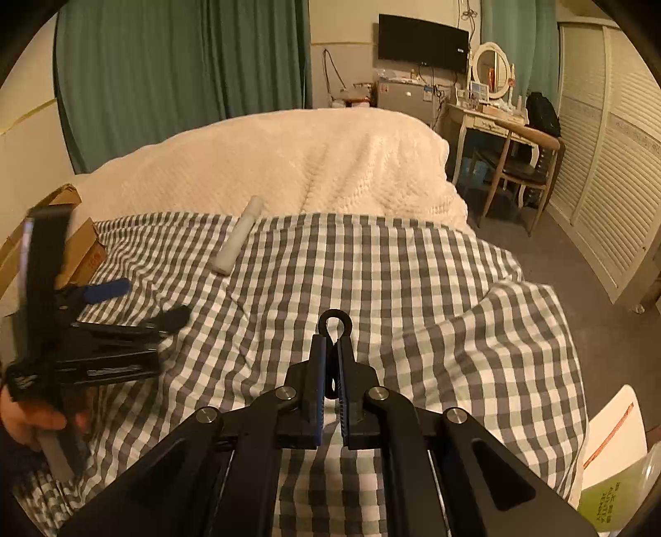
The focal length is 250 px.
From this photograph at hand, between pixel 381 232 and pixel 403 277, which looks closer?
pixel 403 277

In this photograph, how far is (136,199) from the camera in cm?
36.5

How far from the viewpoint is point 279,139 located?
1.362ft

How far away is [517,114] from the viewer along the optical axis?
131.8 cm

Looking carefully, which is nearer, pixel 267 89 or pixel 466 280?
pixel 466 280

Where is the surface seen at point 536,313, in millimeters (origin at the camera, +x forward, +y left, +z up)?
(153, -164, -30)

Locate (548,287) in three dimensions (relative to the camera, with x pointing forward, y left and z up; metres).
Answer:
(0.164, -0.192, -0.010)

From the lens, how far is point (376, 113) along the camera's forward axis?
484 millimetres

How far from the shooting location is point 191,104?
1.457 m

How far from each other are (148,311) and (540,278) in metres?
1.686

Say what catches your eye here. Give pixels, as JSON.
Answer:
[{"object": "cardboard box", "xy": [81, 252]}]

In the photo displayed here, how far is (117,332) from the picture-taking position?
0.115 metres

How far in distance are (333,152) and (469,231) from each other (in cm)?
24.8

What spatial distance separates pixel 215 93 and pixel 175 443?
256.8 cm

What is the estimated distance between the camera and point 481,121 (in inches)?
51.05

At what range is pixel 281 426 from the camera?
6.6cm

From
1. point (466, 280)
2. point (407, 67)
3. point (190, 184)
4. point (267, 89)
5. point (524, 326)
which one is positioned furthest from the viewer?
point (267, 89)

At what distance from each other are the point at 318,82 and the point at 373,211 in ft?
6.596
